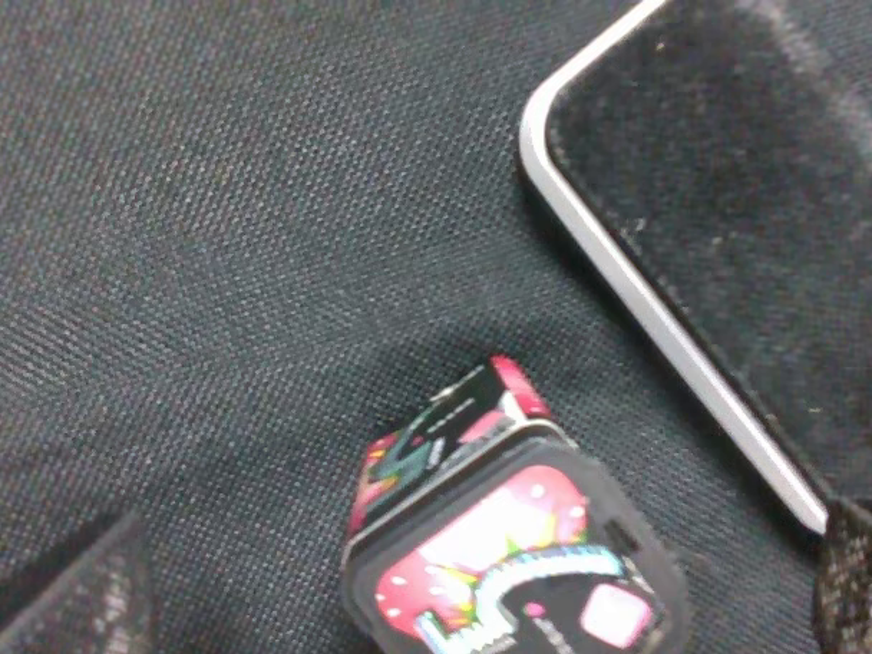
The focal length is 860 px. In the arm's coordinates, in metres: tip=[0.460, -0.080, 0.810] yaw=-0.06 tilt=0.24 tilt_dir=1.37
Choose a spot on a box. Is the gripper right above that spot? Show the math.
Box: pixel (509, 567)
Where the gripper would land: (485, 555)
Error right in the image ≈ 0.004 m
Error up in the image ≈ -0.003 m
Image right, in the arm's axes = (cos(yaw), sin(yaw)) = (cos(-0.06), sin(-0.06)) = (0.998, -0.060)
Image up, in the arm's axes = (-sin(yaw), cos(yaw)) = (0.060, 0.998)
Move = error right × image right + error up × image up = 0.004 × (0.998, -0.060) + (-0.003) × (0.060, 0.998) = (0.004, -0.003) m
Target = tip + move = (0.460, -0.080) + (0.004, -0.003) = (0.464, -0.083) m
Distance to move = √(0.004² + (-0.003)²) = 0.005 m
Lined up (within 0.02 m)? 0.005 < 0.02, so yes
